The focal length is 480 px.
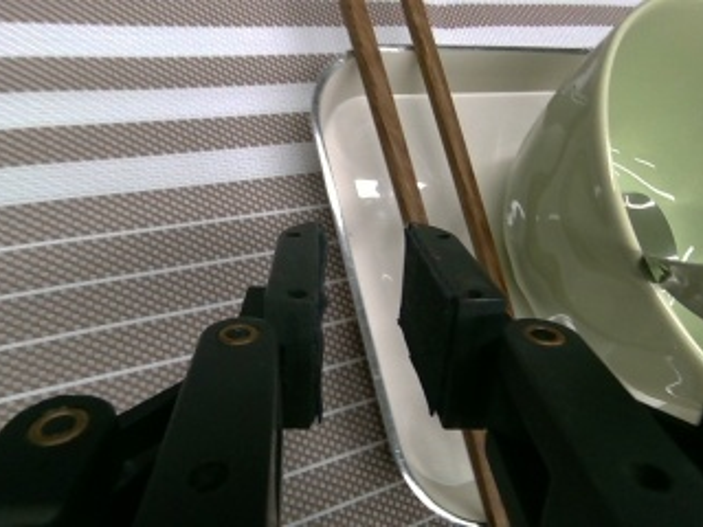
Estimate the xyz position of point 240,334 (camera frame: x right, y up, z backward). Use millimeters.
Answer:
(-17, -11, -73)

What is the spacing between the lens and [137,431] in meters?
0.063

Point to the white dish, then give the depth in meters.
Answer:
(361, 198), 0.159 meters

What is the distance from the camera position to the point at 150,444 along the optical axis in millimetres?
63

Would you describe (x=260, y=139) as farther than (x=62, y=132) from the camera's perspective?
Yes

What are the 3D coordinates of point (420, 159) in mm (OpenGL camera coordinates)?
(25, 37, -172)

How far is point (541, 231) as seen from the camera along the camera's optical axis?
13.3 cm

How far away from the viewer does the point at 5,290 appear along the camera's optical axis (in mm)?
116

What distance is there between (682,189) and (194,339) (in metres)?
0.188

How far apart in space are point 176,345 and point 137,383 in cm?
1.4

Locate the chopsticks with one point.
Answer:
[394,121]

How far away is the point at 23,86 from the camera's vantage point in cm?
13.0

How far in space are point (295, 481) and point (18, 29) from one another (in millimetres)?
152

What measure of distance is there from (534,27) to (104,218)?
0.644 ft

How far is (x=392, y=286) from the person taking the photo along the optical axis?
15.5 cm

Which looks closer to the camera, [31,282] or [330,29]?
[31,282]

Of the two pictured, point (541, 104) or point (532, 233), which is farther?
point (541, 104)

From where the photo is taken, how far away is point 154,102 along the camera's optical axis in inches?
5.66

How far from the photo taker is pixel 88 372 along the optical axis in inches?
4.67
